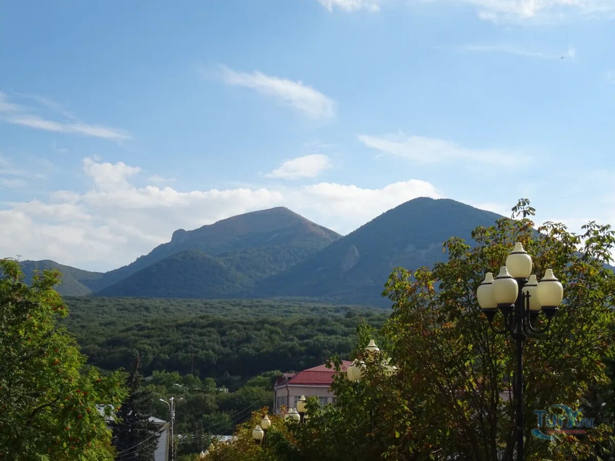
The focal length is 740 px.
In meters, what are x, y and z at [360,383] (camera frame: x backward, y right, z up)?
(-13.26, 0.94, -2.74)

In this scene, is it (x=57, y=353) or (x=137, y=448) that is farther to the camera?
(x=137, y=448)

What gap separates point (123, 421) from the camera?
5200 centimetres

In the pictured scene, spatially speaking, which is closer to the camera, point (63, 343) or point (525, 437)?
point (525, 437)

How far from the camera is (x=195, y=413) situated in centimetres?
7881

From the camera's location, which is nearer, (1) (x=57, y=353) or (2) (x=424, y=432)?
(2) (x=424, y=432)

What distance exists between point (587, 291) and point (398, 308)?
281cm

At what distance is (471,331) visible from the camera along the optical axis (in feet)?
35.7

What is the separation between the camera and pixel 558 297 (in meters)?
8.93

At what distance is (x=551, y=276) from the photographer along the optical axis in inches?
360

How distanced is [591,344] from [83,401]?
41.5ft

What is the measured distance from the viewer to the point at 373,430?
13.5m

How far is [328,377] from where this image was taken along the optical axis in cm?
5306

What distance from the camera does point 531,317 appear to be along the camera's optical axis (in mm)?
9305

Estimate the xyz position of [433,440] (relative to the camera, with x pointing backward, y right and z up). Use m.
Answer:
(-10.74, 1.83, -3.05)

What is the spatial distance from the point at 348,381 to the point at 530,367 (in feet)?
17.6

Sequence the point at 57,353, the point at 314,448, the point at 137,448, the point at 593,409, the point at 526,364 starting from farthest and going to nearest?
the point at 137,448
the point at 593,409
the point at 57,353
the point at 314,448
the point at 526,364

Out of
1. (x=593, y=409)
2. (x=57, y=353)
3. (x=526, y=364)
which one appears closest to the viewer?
(x=526, y=364)

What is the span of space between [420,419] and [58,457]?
452 inches

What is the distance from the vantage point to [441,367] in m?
10.9

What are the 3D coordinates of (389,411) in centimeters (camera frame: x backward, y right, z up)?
(-1156, 128, -282)

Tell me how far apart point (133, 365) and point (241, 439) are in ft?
104

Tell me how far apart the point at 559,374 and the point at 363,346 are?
4608mm
